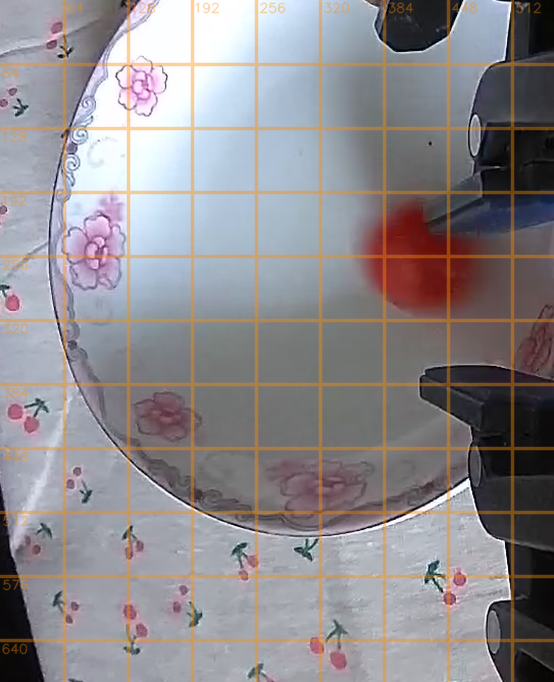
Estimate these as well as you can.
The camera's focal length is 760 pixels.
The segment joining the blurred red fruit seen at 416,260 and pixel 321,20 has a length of 8.9 cm.
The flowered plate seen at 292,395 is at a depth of 22.2 cm.
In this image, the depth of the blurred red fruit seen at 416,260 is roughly 19.5 cm.
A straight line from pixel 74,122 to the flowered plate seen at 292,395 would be 12.0 cm long.
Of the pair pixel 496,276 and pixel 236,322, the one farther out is pixel 236,322.
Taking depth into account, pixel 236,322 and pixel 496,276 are 8.5 cm apart.
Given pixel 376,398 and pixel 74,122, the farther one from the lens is pixel 74,122.
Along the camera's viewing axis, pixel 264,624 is 23.2 cm out.
